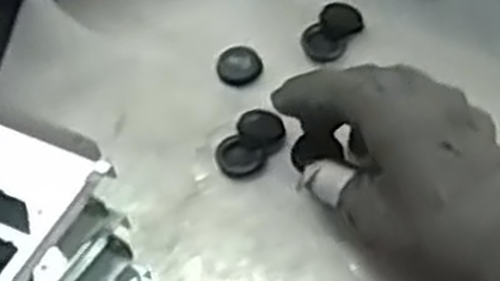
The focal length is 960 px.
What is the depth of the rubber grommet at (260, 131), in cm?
51.1
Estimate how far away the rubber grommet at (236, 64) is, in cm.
54.2
